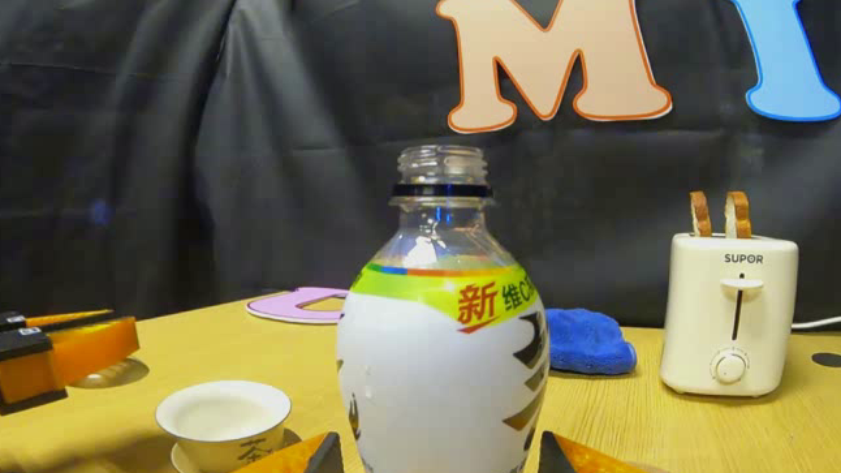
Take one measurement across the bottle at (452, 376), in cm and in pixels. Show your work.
Real span ≈ 6.4 cm
Opposite edges: (339, 376), (547, 376)
Span in the image = 547 - 339 = 208 px
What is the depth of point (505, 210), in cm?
75.5
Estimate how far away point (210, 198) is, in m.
1.112
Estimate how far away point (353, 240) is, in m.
0.910
